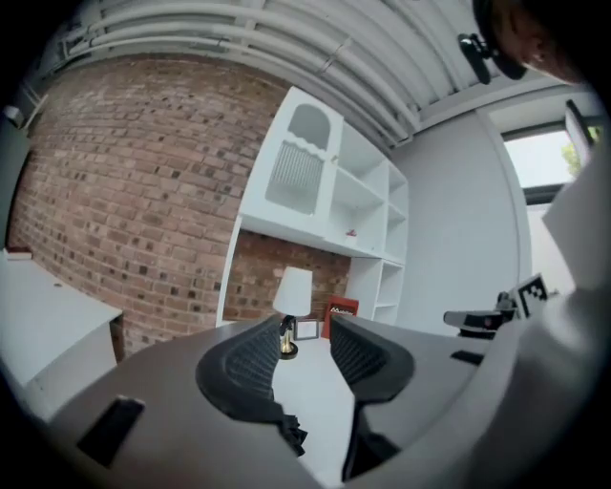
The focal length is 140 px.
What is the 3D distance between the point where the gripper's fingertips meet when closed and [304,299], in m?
0.467

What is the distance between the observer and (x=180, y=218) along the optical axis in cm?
55.4

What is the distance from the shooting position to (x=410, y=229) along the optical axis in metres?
1.166

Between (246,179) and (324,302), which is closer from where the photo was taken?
(246,179)

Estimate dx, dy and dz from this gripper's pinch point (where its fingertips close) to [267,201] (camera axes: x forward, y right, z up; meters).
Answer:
(0.313, -0.122, 0.182)

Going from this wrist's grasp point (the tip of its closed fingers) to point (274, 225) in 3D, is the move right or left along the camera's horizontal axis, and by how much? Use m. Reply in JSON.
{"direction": "left", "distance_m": 0.110}

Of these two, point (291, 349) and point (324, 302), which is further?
point (324, 302)

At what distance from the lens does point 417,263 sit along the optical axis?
3.446 ft

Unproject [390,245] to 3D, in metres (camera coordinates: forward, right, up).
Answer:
(0.950, 0.617, -0.013)

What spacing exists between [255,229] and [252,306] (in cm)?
40.2

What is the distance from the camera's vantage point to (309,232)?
1.591 ft

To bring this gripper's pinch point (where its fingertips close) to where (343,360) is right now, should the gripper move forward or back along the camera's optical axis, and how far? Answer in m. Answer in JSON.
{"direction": "back", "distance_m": 0.024}

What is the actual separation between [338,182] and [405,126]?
132.4cm

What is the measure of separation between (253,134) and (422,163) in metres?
1.574

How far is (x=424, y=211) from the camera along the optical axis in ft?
3.521

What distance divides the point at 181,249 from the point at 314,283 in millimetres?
743

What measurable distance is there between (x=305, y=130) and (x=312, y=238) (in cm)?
44.2

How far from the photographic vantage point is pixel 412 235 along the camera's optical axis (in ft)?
3.727

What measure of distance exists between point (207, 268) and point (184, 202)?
1.112 feet

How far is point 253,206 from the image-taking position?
1.320ft

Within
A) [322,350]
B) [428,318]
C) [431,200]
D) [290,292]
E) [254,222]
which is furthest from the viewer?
[431,200]

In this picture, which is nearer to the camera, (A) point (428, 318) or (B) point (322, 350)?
(B) point (322, 350)

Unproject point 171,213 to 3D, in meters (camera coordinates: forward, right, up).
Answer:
(0.531, -0.632, 0.145)

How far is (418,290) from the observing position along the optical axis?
3.232ft

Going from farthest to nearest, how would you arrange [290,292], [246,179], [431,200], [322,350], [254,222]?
[431,200] > [246,179] > [322,350] > [290,292] > [254,222]

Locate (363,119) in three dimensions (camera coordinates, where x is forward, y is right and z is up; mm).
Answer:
(1139, 590, 1264)

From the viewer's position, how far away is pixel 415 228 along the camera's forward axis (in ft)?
3.682
